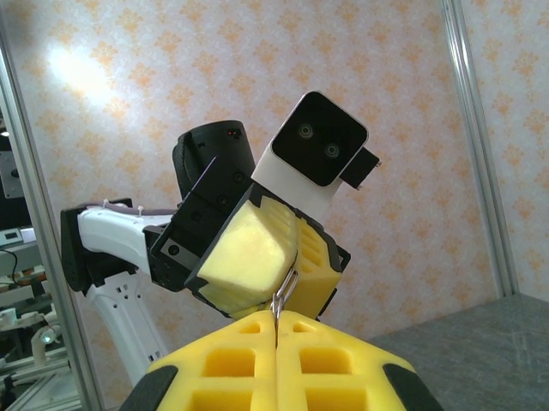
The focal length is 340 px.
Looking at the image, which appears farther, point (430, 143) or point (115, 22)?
point (430, 143)

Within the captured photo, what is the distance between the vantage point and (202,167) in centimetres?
26.0

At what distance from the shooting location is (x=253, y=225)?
123mm

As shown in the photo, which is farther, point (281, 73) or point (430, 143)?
point (430, 143)

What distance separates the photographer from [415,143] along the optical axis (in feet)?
2.717

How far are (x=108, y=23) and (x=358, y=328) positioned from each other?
911 mm

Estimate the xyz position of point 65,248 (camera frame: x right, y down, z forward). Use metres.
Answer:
(-0.296, 0.064, 0.464)

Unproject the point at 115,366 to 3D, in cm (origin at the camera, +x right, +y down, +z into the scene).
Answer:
(-36.1, 36.5, 73.8)

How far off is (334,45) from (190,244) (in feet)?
2.470

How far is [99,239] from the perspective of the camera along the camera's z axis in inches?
16.96

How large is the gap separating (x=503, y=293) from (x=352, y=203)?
457 mm

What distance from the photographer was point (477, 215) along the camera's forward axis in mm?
852

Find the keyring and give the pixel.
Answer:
(288,285)

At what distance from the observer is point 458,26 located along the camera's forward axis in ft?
2.672

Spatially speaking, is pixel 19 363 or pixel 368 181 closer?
pixel 368 181

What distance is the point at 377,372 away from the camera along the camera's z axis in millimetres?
61

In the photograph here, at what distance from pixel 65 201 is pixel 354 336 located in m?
0.734

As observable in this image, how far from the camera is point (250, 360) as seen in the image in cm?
7.1
